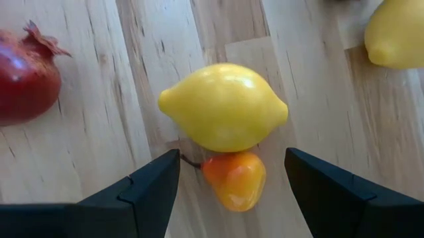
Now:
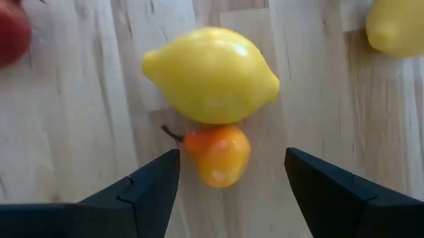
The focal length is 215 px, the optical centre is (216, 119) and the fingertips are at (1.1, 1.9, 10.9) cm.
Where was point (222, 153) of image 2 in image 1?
[239, 177]
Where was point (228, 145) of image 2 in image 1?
[245, 169]
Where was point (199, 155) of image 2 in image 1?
[218, 181]
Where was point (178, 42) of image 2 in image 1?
[190, 81]
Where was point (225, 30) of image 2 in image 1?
[232, 65]
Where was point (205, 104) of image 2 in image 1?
[219, 133]
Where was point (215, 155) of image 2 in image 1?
[233, 180]
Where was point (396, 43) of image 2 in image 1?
[396, 58]
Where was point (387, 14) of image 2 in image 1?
[382, 33]
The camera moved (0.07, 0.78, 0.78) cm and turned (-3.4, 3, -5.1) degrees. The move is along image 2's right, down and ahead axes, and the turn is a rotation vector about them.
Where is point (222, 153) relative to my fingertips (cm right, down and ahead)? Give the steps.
Match in image 1: (239, 177)
Lens distortion: small
Corrected for the turn = (239, 177) rotated by (3.4, -3, 5.1) degrees = (223, 165)
Disparity in y = 165 - 153 = 12 px
Pixels from centre = 165 - 119 = 46 px
Depth = (focal length * move down - pixels from centre * move ahead) / disparity = (215 * 0.78 - 46 * 0.78) / 12 = (167.7 - 35.88) / 12 = 131.82 / 12 = 11.0 cm
Right of the camera = (x - centre x) * depth / focal length = (222 - 216) * 11.0 / 215 = 0.3 cm
Down from the camera = (y - centre y) * depth / focal length = (153 - 119) * 11.0 / 215 = 1.7 cm
Offset = (right, down, depth) - fingertips = (0.3, 1.7, 11.0) - (1.1, 1.9, 10.9) = (-0.8, -0.2, 0.1) cm
Between the fingers? yes
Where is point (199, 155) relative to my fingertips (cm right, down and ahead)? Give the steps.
Match in image 1: (218, 181)
Lens distortion: small
Corrected for the turn = (218, 181) rotated by (3.4, -3, 5.1) degrees = (202, 167)
Disparity in y = 167 - 155 = 12 px
Pixels from centre = 167 - 119 = 48 px
Depth = (focal length * move down - pixels from centre * move ahead) / disparity = (215 * 0.78 - 48 * 0.78) / 12 = (167.7 - 37.44) / 12 = 130.26 / 12 = 10.9 cm
Right of the camera = (x - centre x) * depth / focal length = (199 - 216) * 10.9 / 215 = -0.9 cm
Down from the camera = (y - centre y) * depth / focal length = (155 - 119) * 10.9 / 215 = 1.8 cm
Offset = (right, down, depth) - fingertips = (-0.9, 1.8, 10.9) - (1.1, 1.9, 10.9) = (-2.0, -0.1, 0.0) cm
Between the fingers? yes
